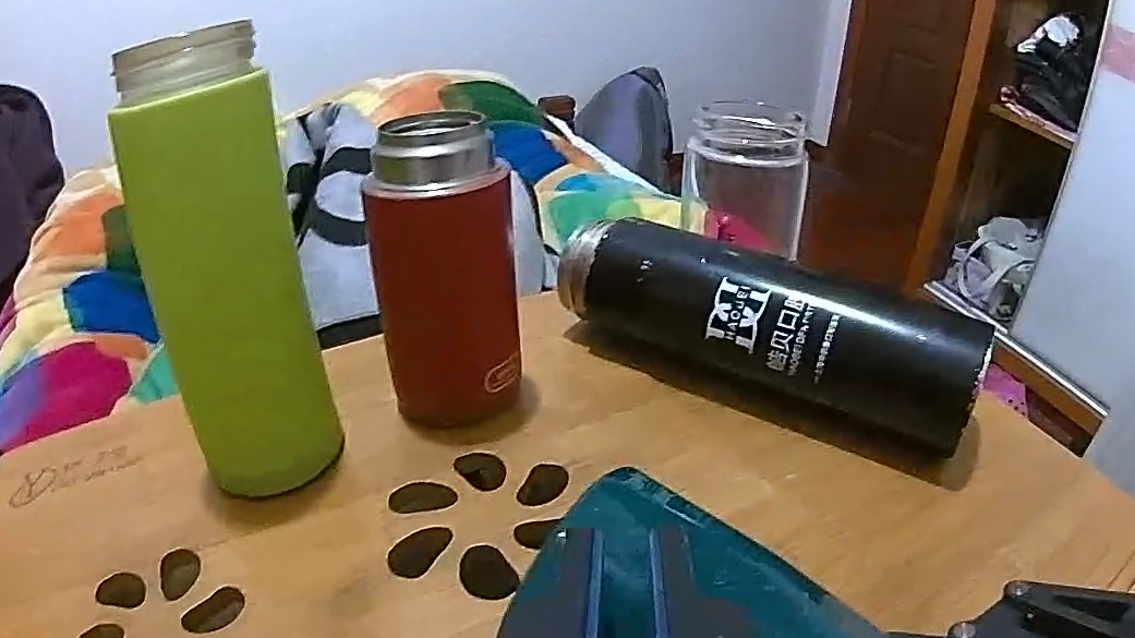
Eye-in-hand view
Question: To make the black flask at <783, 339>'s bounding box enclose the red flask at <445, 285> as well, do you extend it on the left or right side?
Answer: left

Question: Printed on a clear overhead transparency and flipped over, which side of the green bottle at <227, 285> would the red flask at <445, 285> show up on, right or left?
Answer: left

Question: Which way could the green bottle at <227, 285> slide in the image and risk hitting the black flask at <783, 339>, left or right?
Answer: right

